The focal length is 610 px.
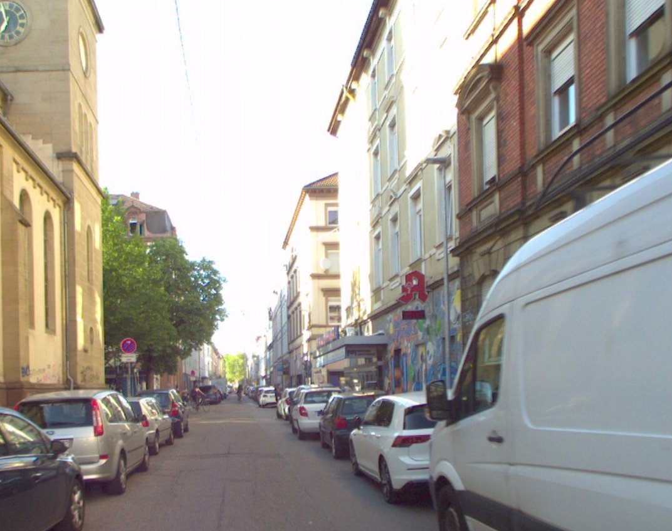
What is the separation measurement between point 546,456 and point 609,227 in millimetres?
1309

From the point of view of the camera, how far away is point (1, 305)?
1611 cm

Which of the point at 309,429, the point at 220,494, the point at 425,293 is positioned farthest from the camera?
the point at 425,293

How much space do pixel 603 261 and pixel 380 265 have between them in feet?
73.5

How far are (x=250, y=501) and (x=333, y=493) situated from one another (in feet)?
4.63

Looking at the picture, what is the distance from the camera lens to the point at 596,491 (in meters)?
3.22

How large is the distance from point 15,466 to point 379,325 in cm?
2122

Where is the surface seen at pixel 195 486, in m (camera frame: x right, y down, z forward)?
(-2.13, 3.27, 8.62)

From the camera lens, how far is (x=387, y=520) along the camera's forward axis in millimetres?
6714

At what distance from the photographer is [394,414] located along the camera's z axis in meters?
8.28

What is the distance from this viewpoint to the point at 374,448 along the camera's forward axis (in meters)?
8.72

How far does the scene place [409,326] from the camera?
20955mm

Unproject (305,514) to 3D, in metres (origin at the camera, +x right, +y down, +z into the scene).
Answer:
(-0.35, 2.90, 6.90)

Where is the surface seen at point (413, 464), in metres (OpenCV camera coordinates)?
(0.96, 2.46, 7.60)

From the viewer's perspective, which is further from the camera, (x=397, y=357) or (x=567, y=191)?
(x=397, y=357)

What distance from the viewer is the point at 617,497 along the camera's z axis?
10.0 ft

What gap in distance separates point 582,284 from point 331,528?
13.0 feet

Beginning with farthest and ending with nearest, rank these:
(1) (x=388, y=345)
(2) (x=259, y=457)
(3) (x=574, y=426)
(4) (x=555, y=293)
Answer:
(1) (x=388, y=345) > (2) (x=259, y=457) > (4) (x=555, y=293) > (3) (x=574, y=426)

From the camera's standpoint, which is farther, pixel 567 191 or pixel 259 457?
pixel 259 457

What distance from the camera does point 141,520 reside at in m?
6.30

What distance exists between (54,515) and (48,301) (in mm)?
18009

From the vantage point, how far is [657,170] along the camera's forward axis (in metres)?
3.18

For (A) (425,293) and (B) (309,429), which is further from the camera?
(A) (425,293)
